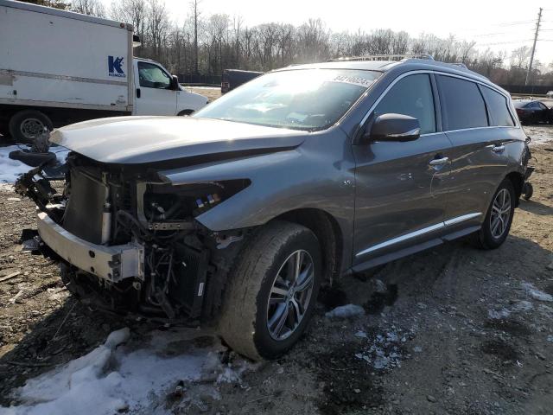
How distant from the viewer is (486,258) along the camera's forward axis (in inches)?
194

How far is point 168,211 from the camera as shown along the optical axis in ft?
7.88

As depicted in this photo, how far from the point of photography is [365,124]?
311 centimetres

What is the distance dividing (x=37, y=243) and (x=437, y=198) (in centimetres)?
304

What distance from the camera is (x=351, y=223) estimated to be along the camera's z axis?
3.04m

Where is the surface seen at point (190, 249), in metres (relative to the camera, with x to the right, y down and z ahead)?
(-0.46, 0.22, 2.43)

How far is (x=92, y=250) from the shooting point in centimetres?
231

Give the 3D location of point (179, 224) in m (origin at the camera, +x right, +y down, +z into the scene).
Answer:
(-0.50, 0.09, 2.34)

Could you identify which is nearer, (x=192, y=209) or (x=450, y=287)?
(x=192, y=209)

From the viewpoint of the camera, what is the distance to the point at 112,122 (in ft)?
9.96

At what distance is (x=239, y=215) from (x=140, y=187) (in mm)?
545

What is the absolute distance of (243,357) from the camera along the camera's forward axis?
2824mm

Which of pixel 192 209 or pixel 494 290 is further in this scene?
pixel 494 290

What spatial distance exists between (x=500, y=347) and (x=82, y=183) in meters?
3.01

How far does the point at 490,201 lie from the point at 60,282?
13.7 ft

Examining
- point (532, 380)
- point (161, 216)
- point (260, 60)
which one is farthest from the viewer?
point (260, 60)

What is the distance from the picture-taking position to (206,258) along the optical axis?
94.7 inches

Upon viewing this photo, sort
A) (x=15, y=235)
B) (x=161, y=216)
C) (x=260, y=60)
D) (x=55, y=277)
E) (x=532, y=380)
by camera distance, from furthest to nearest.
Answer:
1. (x=260, y=60)
2. (x=15, y=235)
3. (x=55, y=277)
4. (x=532, y=380)
5. (x=161, y=216)

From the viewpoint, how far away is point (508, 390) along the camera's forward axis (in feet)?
8.96

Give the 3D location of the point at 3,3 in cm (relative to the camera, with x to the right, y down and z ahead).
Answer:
(-547, -408, 911)

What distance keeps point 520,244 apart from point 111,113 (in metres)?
9.46

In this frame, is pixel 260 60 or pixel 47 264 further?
pixel 260 60

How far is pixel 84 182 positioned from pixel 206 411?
4.94ft
